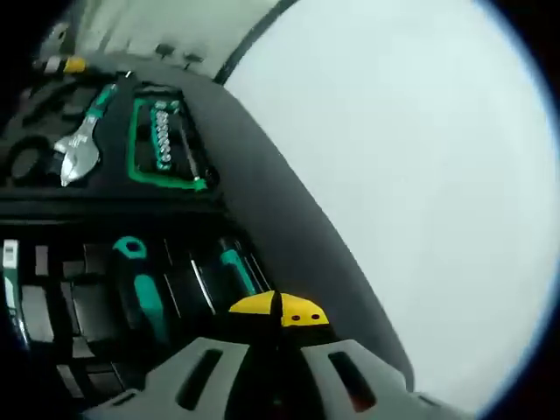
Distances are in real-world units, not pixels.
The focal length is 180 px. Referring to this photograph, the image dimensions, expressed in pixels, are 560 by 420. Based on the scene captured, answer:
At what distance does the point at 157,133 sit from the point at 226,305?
0.17 meters

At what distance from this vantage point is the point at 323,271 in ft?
0.71

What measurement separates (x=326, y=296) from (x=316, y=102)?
0.43m

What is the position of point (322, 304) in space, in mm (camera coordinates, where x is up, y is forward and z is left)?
(-99, 170, -46)

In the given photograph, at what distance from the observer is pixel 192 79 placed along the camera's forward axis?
44.3 cm

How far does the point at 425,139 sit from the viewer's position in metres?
0.25

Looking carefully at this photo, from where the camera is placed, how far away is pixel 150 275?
7.8 cm

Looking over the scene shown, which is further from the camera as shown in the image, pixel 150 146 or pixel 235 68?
pixel 235 68

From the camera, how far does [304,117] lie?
16.90 inches

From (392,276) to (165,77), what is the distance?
27.60 inches

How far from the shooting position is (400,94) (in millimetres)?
269

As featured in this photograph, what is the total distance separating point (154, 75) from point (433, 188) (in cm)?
65.8

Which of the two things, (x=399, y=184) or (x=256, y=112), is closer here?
(x=399, y=184)

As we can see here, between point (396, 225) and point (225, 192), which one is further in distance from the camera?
point (396, 225)

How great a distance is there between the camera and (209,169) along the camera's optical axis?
17.3 centimetres

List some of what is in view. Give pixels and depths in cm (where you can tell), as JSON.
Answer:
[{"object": "foam tray", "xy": [53, 306]}, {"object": "white wall", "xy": [420, 175], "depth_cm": 26.3}, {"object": "adjustable wrench", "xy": [79, 154]}]

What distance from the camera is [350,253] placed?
336mm

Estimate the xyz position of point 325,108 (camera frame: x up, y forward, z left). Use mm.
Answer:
(245, 390, -112)
